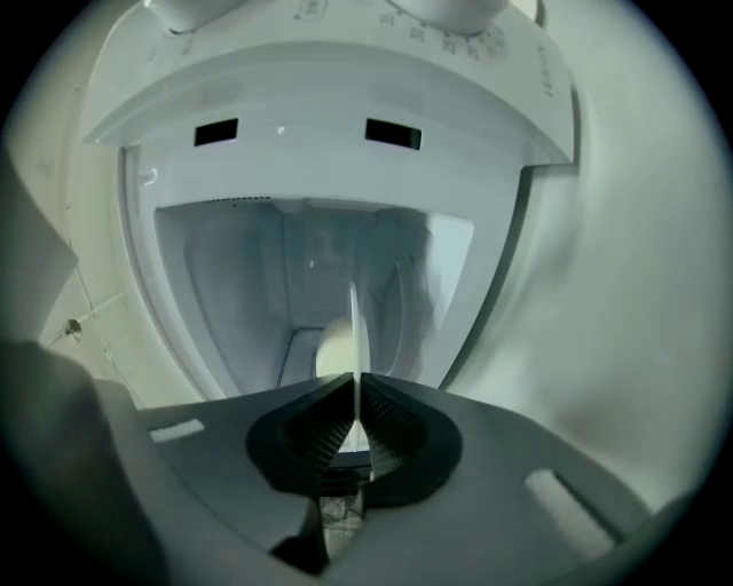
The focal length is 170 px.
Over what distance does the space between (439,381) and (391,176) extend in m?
0.17

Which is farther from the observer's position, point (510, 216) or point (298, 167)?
point (510, 216)

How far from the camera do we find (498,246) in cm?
9.1

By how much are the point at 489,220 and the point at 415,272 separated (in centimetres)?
8.0

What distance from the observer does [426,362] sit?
0.426ft

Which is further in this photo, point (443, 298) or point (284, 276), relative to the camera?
point (284, 276)

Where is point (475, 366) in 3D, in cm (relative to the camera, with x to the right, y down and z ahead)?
(10.0, 6.9, 13.3)

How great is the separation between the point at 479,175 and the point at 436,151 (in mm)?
27

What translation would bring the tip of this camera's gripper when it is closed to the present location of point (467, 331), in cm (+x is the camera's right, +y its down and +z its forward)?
(8.6, -2.2, 1.3)

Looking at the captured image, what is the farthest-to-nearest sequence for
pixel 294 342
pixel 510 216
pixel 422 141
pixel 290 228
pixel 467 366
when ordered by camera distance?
pixel 294 342, pixel 290 228, pixel 467 366, pixel 510 216, pixel 422 141

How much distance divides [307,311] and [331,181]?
0.37 m

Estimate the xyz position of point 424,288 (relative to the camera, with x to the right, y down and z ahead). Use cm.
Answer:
(5.0, -0.1, 14.2)

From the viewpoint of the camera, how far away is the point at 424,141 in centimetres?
6.1

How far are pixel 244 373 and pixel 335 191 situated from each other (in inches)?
8.41

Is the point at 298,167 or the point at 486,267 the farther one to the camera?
the point at 486,267

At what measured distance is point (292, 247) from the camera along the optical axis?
328 mm

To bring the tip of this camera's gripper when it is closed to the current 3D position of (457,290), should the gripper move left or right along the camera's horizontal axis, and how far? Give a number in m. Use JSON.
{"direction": "right", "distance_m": 0.066}

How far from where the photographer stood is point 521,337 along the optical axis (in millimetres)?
94

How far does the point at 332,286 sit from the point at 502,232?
0.34m

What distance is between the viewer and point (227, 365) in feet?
0.43

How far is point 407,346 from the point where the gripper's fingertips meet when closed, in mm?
66

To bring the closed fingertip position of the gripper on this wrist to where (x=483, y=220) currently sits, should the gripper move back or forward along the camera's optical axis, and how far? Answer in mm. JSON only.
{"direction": "back", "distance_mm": 24}

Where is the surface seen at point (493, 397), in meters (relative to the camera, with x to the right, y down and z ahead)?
(0.105, 0.088, 0.109)

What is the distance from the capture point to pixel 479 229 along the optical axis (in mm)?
85

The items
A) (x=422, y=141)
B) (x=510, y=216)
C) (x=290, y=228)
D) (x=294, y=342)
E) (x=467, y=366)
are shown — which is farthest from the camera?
(x=294, y=342)

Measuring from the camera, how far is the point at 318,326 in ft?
1.36

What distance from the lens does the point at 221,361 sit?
0.12 m
